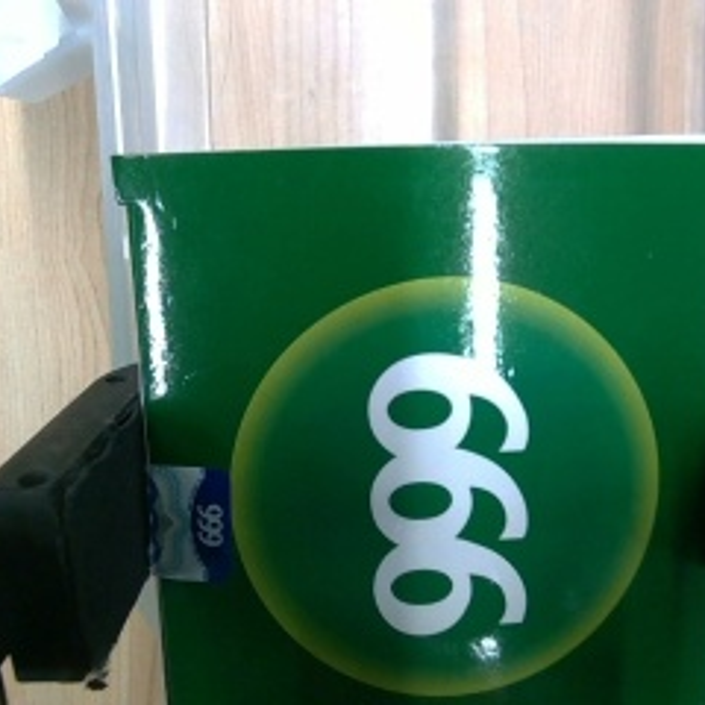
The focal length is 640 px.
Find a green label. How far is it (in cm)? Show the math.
Pixel: (445, 471)
Edges: (233, 486), (656, 486)
Apparent span = 656 - 233 = 423 px
Actual span ≈ 5.4 cm
Depth = focal length * actual span / apparent span = 640 * 5.4 / 423 = 8.2 cm
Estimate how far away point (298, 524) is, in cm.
8.1
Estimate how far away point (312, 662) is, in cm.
8.4
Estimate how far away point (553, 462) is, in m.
0.079
